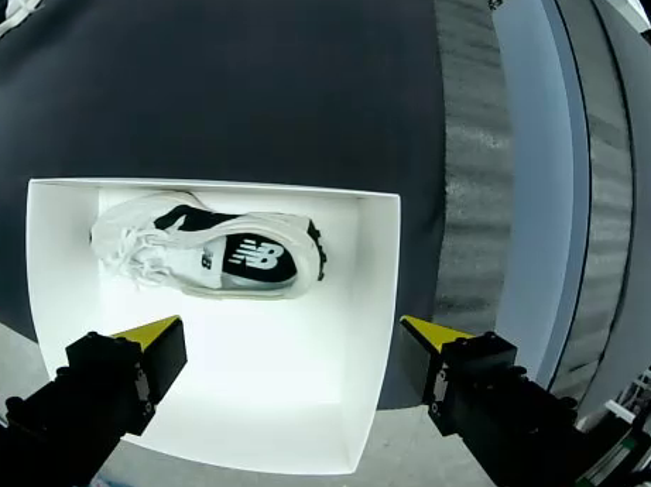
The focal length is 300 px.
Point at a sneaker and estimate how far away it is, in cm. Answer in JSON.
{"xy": [161, 237], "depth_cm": 28.9}
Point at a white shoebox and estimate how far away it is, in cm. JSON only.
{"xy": [274, 393], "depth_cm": 36.6}
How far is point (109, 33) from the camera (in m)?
0.368
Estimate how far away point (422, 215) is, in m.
0.360
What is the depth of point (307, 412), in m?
0.349
